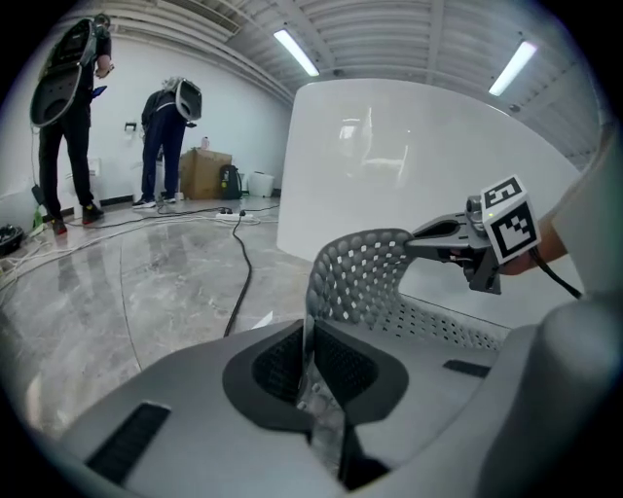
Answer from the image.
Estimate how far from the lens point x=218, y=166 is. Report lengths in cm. 161.2cm
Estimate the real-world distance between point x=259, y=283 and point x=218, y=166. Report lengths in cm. 205.8cm
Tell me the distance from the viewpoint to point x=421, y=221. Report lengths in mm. 303mm
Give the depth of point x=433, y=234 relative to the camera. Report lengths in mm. 203mm
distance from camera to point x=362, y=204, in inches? 14.1in
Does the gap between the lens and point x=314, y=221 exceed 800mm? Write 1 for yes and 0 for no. 0
